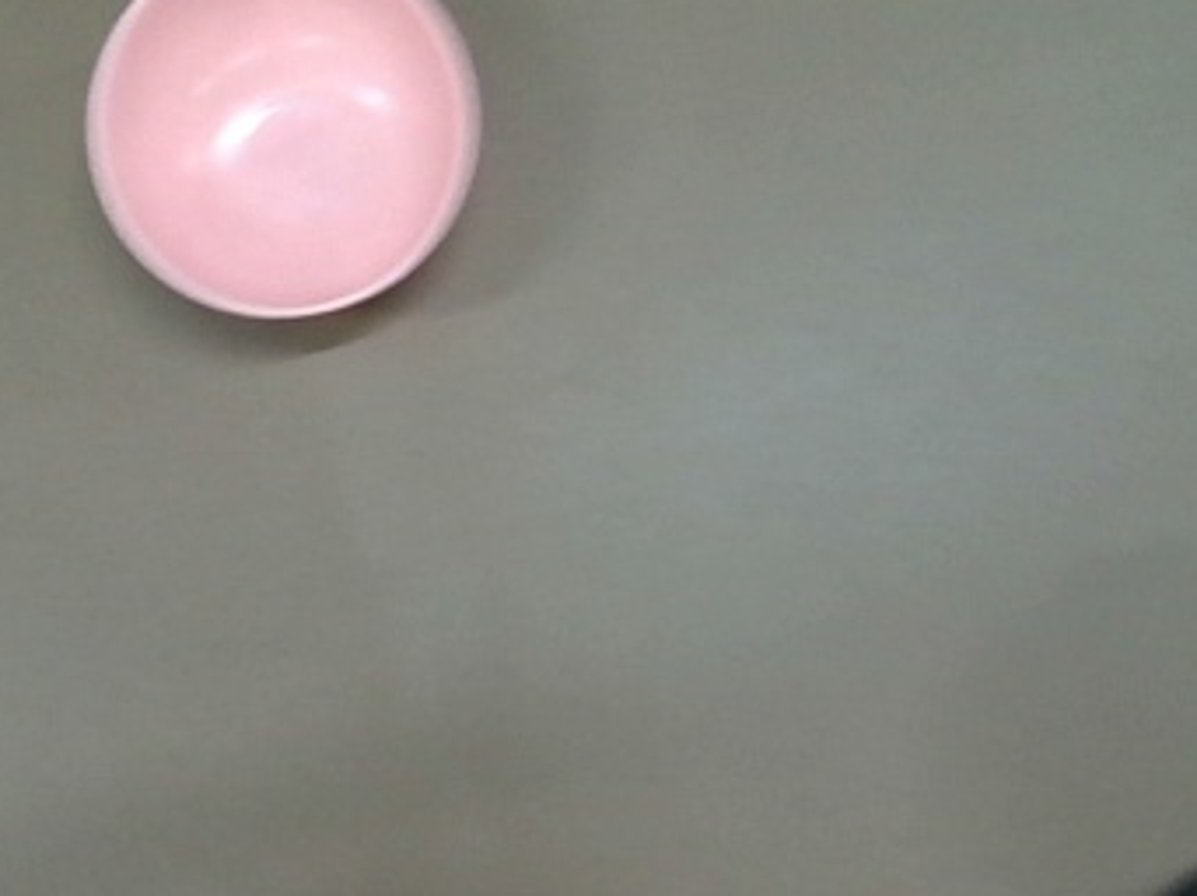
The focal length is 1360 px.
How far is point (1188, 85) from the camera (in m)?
0.51
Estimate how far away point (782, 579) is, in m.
0.53
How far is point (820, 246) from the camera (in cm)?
52.2
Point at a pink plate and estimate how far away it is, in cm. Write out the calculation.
Location: (281, 113)
Edges: (89, 124), (477, 124)
Size in pixels = 477 − 89 = 388 px
Physical size ≈ 13.9 cm
Depth = focal length × physical size / size in pixels = 1360 × 13.9 / 388 = 48.7 cm
